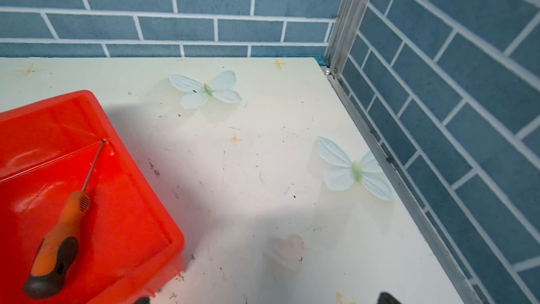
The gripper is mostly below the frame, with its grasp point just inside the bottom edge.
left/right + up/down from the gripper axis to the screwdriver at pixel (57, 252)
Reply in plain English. Aligning the claw with the screwdriver at pixel (57, 252) in the gripper's own frame takes 5.7 in left and 1.4 in down.
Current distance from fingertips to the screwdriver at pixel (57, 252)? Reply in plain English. The distance separating the screwdriver at pixel (57, 252) from the fingertips is 6.4 in.
